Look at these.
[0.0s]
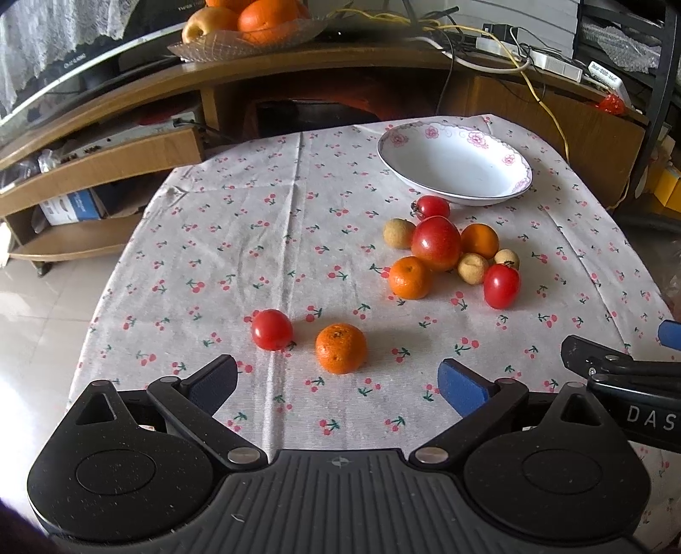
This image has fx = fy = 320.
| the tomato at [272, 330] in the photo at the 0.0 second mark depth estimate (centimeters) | 21 |
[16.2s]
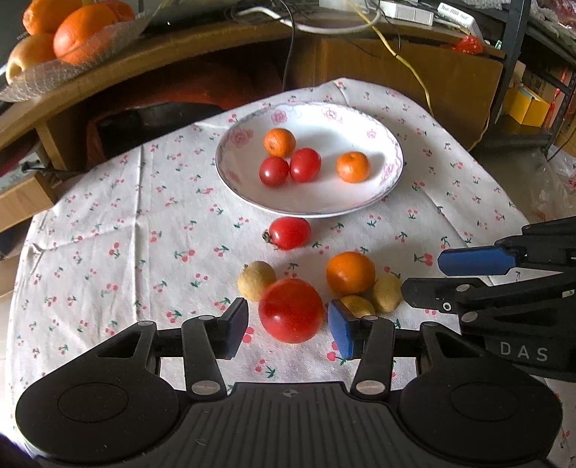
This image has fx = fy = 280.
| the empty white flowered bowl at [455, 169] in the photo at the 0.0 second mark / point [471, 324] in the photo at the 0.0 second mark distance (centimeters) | 22 |
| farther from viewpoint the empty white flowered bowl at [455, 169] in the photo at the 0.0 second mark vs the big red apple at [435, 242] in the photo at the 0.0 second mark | empty white flowered bowl |
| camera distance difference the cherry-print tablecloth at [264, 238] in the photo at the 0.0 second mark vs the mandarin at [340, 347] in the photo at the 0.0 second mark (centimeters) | 10 |
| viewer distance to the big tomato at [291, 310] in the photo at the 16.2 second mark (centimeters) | 15 |
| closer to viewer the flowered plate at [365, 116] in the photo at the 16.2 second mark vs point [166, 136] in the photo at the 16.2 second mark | flowered plate at [365, 116] in the photo at the 16.2 second mark |
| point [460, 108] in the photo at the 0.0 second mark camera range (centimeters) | 46 |
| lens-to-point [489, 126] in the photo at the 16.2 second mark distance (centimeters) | 54 |
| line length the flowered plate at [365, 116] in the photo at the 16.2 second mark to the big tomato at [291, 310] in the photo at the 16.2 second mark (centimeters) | 24 |
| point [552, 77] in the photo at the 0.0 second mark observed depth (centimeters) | 35 |
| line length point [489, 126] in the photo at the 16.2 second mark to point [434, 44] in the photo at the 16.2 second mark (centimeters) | 32 |
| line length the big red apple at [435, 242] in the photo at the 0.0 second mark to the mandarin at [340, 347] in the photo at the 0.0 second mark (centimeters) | 11 |
